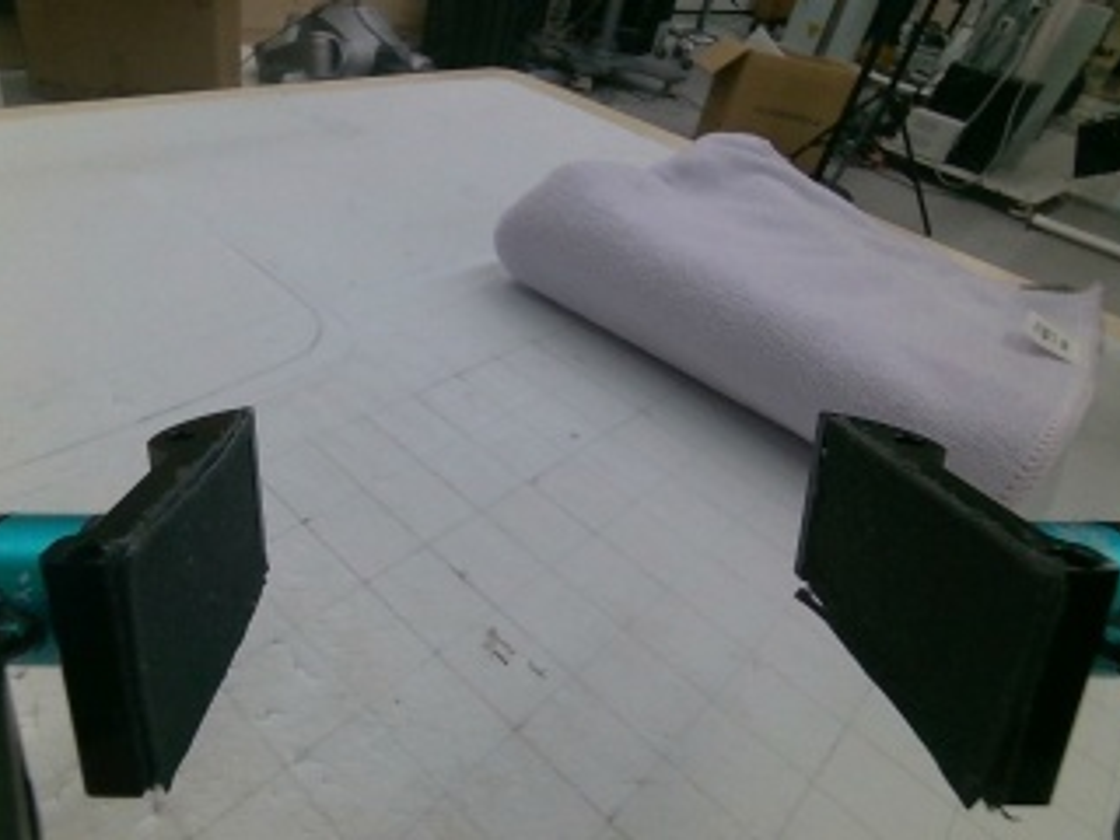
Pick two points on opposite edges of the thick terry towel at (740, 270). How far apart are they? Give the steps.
Actual size ≈ 17.9 cm
Opposite edges: (545, 184), (1080, 420)
Size in pixels = √((1080 - 545)² + (420 - 184)²) = 585 px
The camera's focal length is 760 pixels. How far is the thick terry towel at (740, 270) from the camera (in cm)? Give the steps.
Depth = focal length × actual size / size in pixels = 760 × 17.9 / 585 = 23.3 cm
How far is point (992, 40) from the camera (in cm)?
288.5
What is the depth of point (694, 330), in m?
0.248
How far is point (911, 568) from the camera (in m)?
0.079
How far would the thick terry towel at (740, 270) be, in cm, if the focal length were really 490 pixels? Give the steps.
Depth = focal length × actual size / size in pixels = 490 × 17.9 / 585 = 15.0 cm
